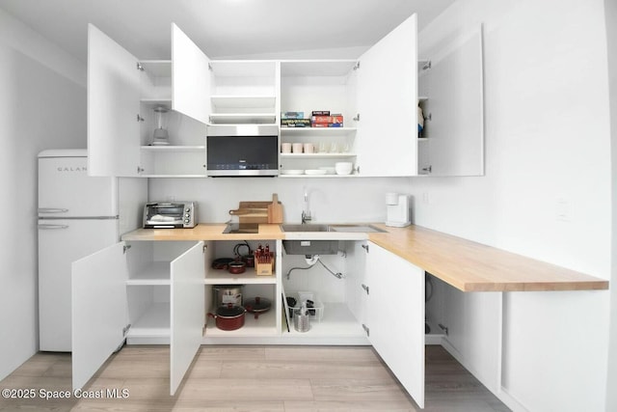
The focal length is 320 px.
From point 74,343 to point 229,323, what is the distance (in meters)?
0.96

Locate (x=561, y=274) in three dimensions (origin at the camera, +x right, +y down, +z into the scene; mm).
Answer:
(1004, 272, 1283)

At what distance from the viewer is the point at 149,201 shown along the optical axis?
2.86 metres

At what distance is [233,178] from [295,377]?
1.67 meters

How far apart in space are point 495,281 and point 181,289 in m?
1.55

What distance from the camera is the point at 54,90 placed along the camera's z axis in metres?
2.41

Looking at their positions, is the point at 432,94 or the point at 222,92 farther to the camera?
the point at 222,92

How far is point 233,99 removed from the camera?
2.60m

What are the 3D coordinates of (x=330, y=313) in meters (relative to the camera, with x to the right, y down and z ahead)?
(0.18, 0.90, 2.71)

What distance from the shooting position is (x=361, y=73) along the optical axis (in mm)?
2479

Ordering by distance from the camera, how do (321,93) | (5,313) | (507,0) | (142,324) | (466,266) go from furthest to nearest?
(321,93) → (142,324) → (5,313) → (507,0) → (466,266)

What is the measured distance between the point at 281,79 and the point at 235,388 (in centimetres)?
241

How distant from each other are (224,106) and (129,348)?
6.64 feet

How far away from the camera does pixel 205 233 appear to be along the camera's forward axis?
2.36 meters

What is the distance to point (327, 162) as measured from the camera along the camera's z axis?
2.94 meters

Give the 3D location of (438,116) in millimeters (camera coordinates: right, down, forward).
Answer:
(897, -620, 2238)

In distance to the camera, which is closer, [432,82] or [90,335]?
[90,335]

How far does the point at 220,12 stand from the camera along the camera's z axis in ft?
7.00

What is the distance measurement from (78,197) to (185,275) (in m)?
0.99

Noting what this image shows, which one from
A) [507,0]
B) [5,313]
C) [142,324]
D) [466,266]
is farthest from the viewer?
[142,324]

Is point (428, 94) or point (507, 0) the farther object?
point (428, 94)

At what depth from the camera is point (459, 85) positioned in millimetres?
2000

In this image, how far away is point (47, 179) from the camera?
2.17 metres
